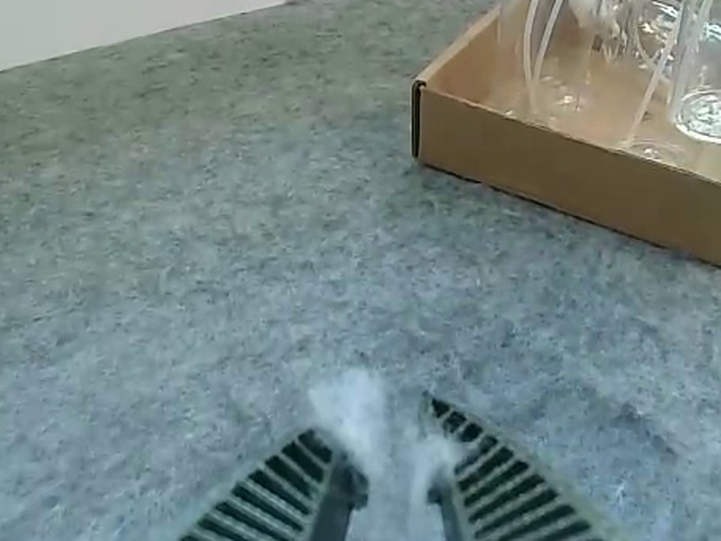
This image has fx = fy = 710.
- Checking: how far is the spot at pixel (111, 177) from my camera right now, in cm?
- 33.4 cm.
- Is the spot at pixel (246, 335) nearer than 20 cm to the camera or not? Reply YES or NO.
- NO.
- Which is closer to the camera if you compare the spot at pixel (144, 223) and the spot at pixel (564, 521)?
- The spot at pixel (564, 521).
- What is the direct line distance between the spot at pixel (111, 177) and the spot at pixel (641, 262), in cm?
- 23.4 cm.
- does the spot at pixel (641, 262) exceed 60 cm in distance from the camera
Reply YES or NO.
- NO.
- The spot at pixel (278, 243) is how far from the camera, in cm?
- 29.6 cm.
